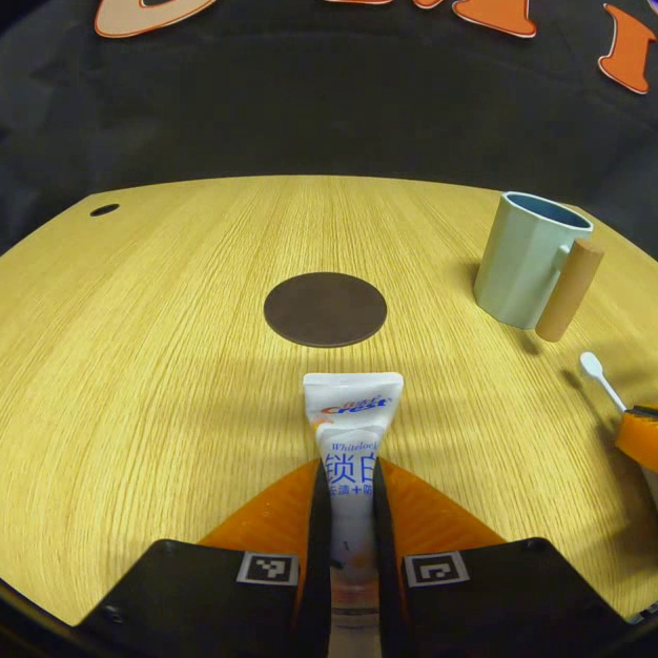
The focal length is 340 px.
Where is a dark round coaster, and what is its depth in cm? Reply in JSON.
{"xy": [325, 309], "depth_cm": 26.0}
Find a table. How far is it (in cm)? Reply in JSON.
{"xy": [96, 356], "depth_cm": 20.1}
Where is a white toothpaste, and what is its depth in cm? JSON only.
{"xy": [352, 430], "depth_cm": 13.9}
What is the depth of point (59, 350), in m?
0.200
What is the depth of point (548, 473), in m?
0.153
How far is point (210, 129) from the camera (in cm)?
49.0
